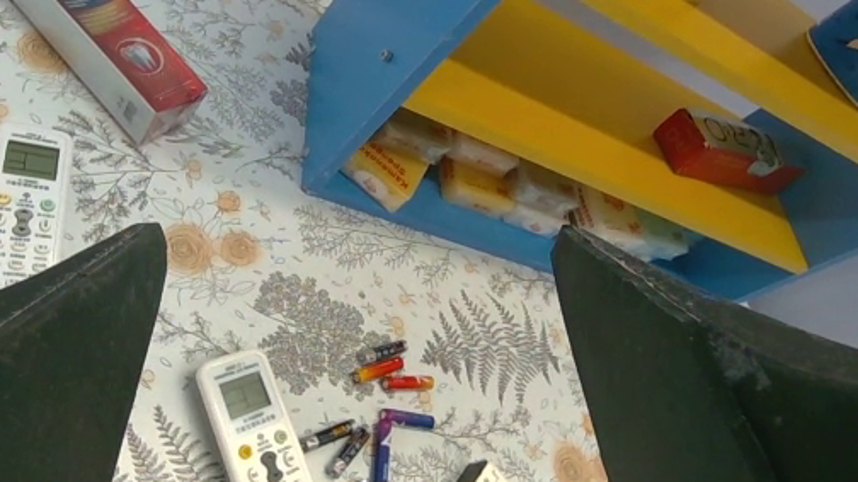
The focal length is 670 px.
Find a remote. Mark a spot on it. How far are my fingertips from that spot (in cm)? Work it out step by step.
Where the fingertips would meet: at (360, 243), depth ~ 14.9 cm
Remote: at (271, 481), depth ~ 39.2 cm
Ahead = object depth - fingertip depth = 39.2 - 14.9 = 24.3 cm
Right of the fingertips ~ -5.5 cm
Down from the fingertips ~ 17.0 cm
Total distance = sqrt(ahead**2 + right**2 + down**2) = sqrt(24.3**2 + (-5.5)**2 + 17.0**2) = 30.2 cm
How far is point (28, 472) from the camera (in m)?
0.091
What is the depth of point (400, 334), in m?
0.531
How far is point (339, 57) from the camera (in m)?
0.573
